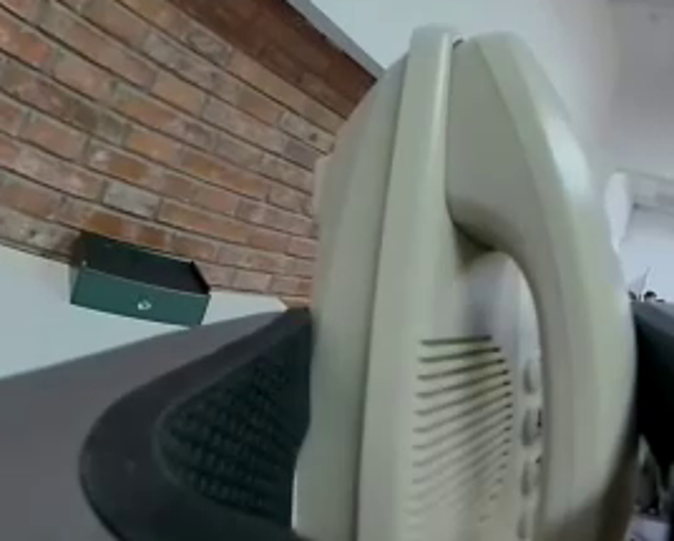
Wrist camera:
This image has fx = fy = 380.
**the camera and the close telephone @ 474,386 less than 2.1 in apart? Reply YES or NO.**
NO.

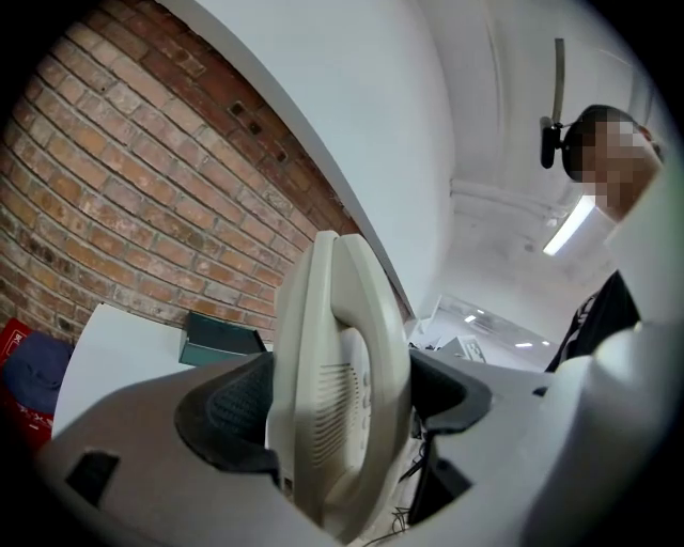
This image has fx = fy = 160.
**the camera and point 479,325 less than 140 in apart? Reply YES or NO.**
NO.

